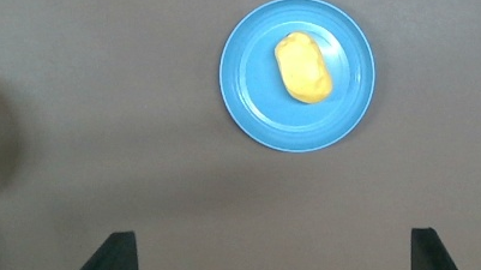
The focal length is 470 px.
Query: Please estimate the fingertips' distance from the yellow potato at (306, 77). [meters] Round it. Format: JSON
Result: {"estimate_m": 0.40}
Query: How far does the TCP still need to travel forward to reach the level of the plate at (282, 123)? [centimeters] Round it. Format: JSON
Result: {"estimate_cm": 44}
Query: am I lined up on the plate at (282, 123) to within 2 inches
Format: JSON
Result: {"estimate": false}
